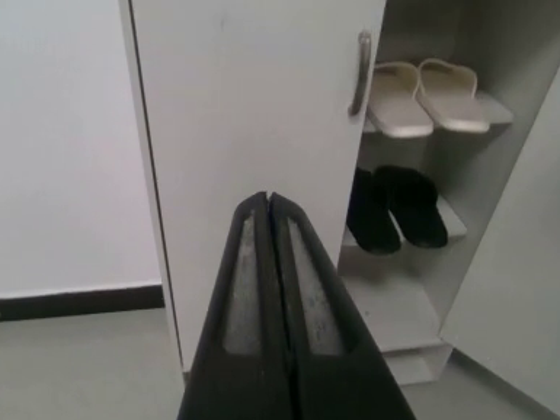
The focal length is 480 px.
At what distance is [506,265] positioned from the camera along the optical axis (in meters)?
0.678

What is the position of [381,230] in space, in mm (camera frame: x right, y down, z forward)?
(148, 30, 729)

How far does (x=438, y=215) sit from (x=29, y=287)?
75.4 centimetres

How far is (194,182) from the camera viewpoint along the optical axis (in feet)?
1.625

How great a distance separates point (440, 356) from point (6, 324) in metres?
0.835

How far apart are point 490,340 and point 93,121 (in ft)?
2.259

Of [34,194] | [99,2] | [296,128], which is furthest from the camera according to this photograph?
[34,194]

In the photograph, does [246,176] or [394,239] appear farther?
[394,239]

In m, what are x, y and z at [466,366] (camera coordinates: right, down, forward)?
(0.354, 0.302, 0.946)

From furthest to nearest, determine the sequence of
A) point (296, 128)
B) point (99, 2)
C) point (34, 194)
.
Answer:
1. point (34, 194)
2. point (99, 2)
3. point (296, 128)

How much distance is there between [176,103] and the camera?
1.430 ft

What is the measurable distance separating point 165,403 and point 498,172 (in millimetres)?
651

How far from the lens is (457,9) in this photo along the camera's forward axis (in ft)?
2.394

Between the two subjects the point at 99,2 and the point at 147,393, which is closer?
the point at 99,2

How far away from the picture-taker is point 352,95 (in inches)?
18.95

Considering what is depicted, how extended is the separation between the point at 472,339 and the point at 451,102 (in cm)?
38.1

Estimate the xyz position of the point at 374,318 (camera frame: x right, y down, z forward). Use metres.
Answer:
(0.161, 0.190, 0.845)

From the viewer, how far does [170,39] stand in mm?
401

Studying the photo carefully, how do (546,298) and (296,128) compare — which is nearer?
(296,128)

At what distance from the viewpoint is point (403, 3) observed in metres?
0.706

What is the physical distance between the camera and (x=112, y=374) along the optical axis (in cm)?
85.6

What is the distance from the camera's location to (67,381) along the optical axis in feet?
2.749

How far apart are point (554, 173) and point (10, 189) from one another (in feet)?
2.545
